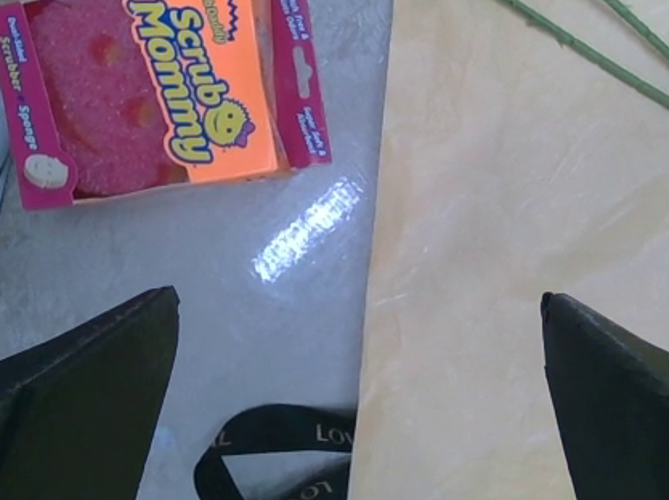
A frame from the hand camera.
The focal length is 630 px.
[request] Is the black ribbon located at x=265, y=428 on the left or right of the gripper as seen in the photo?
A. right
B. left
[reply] B
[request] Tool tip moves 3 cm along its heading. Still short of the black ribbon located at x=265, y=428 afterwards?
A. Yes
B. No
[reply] A
